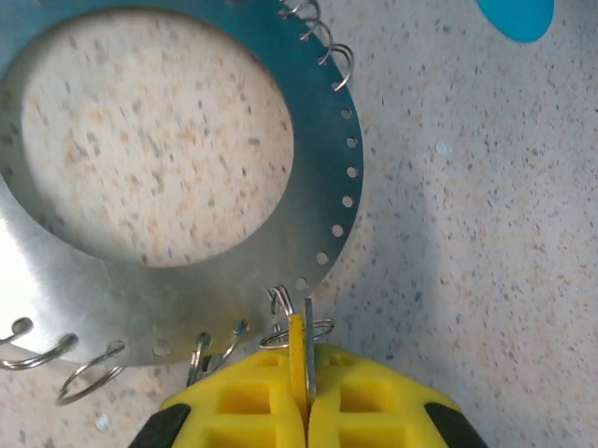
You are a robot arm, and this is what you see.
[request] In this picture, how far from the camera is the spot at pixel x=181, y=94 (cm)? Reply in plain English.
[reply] Measured from the camera, the spot at pixel x=181, y=94 is 12.8 cm away.
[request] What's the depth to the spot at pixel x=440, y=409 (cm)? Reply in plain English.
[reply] The depth of the spot at pixel x=440, y=409 is 6.1 cm.
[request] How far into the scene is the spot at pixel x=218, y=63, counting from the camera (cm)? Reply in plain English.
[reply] Seen from the camera, the spot at pixel x=218, y=63 lies at a depth of 13.5 cm.
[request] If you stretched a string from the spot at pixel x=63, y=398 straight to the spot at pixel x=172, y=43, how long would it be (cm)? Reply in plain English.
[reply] The real-world distance between the spot at pixel x=63, y=398 and the spot at pixel x=172, y=43 is approximately 12.0 cm.
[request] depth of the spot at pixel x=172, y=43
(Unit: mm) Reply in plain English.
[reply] From the lens, the spot at pixel x=172, y=43 is about 128 mm away.
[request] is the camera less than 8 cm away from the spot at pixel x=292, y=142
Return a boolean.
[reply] False
